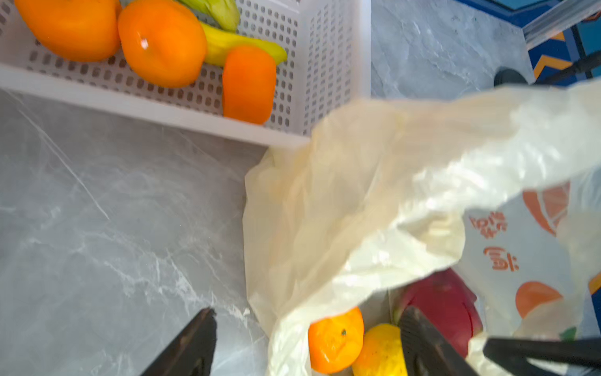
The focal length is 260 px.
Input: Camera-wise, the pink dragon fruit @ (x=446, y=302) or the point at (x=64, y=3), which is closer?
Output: The point at (x=64, y=3).
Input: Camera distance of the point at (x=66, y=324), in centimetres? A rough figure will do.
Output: 23 centimetres.
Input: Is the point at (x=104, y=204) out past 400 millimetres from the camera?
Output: No.
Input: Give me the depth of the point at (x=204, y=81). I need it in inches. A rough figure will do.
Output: 12 inches.
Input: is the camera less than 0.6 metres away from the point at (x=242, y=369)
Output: Yes.
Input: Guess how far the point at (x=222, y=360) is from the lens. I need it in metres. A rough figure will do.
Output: 0.27 metres.
